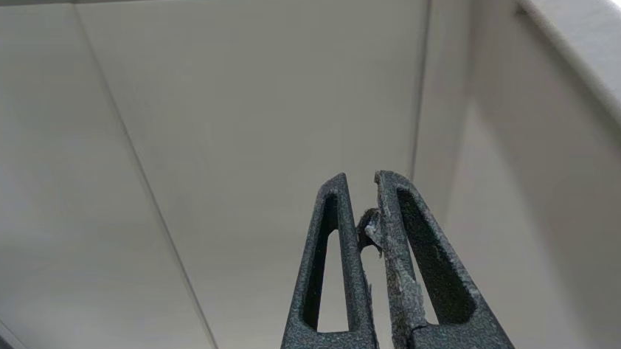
[request] What's the depth to the spot at (561, 94)? [m] Return JSON.
[reply] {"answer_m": 0.296}
[request] Guess how far the spot at (424, 43) is from the lens. [m] Return JSON.
[reply] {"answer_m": 0.468}
[request] Which is more close to camera, the spot at (233, 220) or the spot at (550, 287)? Return JSON.
[reply] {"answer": "spot at (550, 287)"}
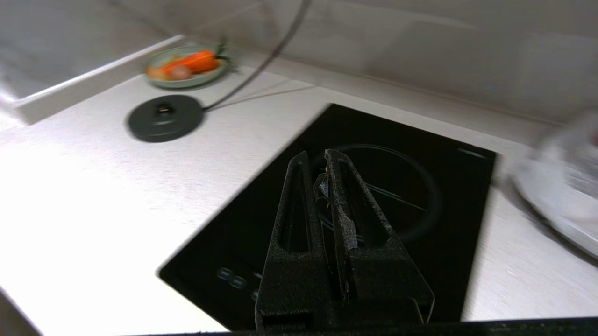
[request] What's the depth to the spot at (52, 221)? [m] Return JSON.
[reply] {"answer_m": 0.404}
[request] Guess how far the spot at (530, 290) is from the lens. [m] Return JSON.
[reply] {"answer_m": 0.315}
[request] Which is more close to camera, the spot at (273, 144) or the spot at (57, 309)? Return JSON.
[reply] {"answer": "spot at (57, 309)"}
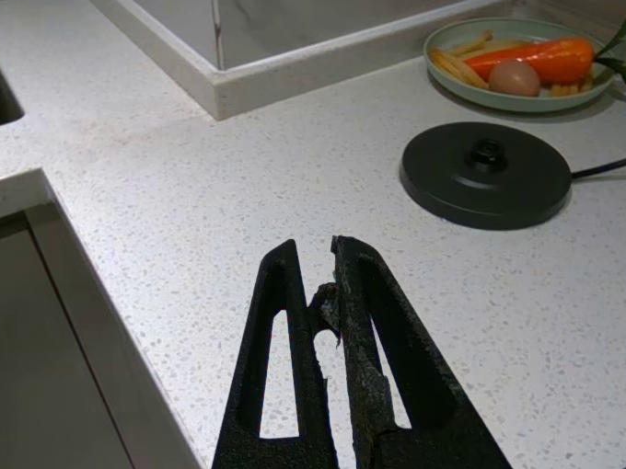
[request] What's the depth to the spot at (618, 97)? [m] Return JSON.
[reply] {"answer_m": 0.654}
[request] Guess how far the spot at (558, 417) is from the lens. [m] Return JSON.
[reply] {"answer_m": 0.359}
[request] Which is more close to camera, the spot at (118, 76) or the spot at (428, 287)? Return JSON.
[reply] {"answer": "spot at (428, 287)"}
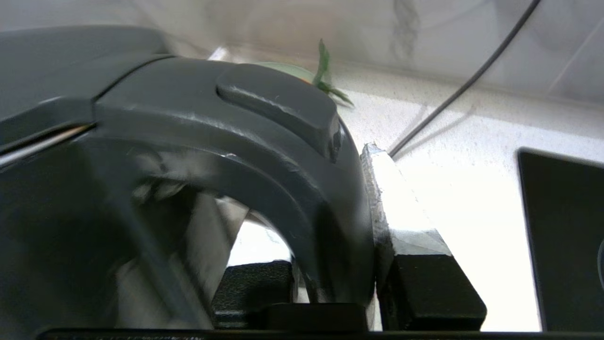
[request] What's the depth to the spot at (559, 300)? [m] Return JSON.
[reply] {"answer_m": 0.318}
[request] Guess how far the spot at (515, 277) is from the lens. [m] Return JSON.
[reply] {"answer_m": 0.344}
[request] Which is more close to camera, the spot at (589, 298) or the spot at (441, 175)? Return JSON.
[reply] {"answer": "spot at (589, 298)"}
